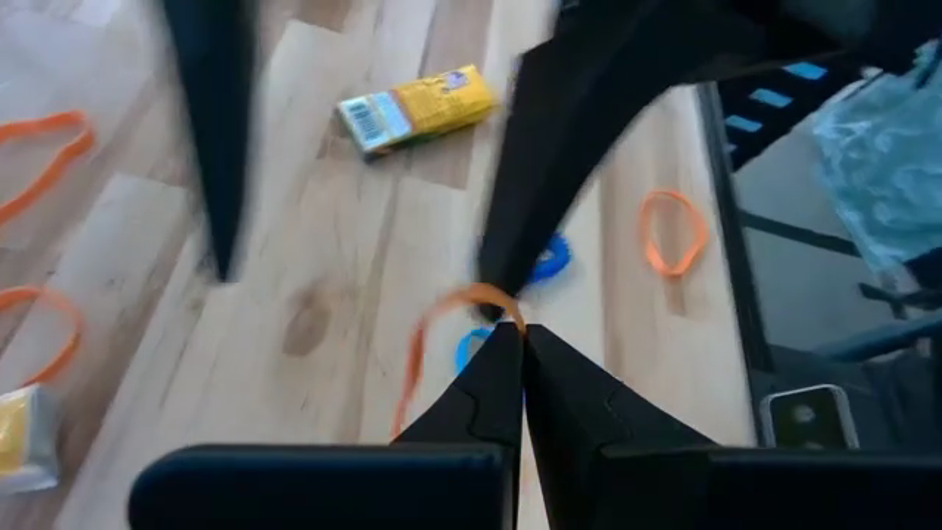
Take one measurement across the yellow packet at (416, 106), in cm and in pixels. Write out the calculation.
Actual size ≈ 3.7 cm
Endpoints: (409, 82), (427, 138)
Apparent size = √((427 − 409)² + (138 − 82)²) = 59 px
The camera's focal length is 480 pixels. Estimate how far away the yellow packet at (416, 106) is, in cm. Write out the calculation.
Depth = focal length × actual size / apparent size = 480 × 3.7 / 59 = 30.1 cm
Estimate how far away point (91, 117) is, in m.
0.242
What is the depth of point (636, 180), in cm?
33.4
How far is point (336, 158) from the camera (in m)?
0.273
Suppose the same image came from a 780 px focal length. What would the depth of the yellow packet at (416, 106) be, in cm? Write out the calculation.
Depth = focal length × actual size / apparent size = 780 × 3.7 / 59 = 48.9 cm
